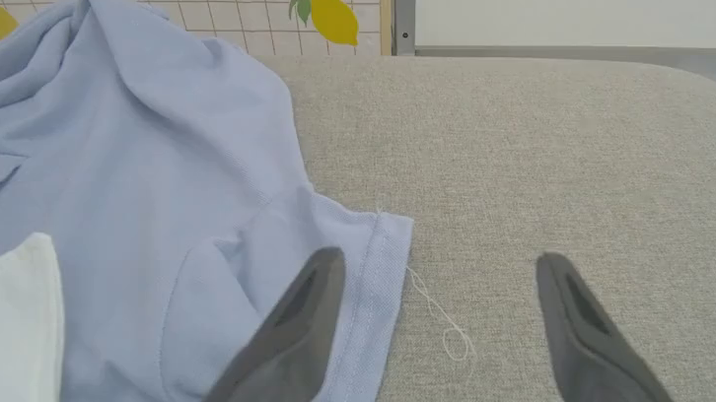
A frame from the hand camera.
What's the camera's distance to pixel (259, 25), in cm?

90.2 centimetres

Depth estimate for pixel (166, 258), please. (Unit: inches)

8.7 inches

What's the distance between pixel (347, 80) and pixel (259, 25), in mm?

587 millimetres

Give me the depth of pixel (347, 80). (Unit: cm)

38.2 centimetres

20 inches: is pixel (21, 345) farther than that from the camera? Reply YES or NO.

NO

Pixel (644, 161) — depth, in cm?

29.2 centimetres

